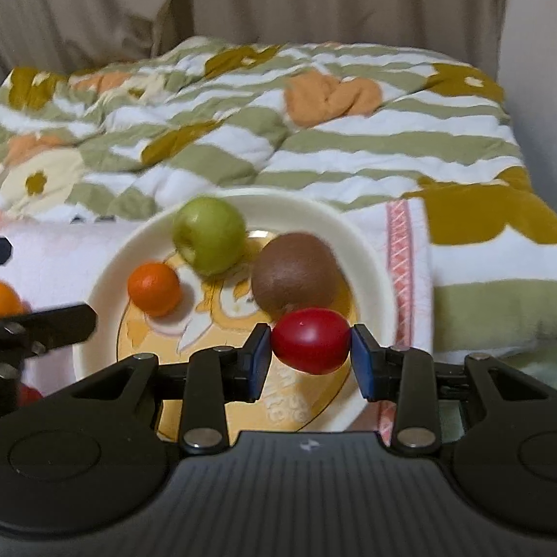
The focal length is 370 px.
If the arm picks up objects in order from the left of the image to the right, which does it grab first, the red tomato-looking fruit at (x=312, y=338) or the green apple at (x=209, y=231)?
the green apple
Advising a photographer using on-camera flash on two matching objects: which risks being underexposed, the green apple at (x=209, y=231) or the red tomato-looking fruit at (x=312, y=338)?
the green apple
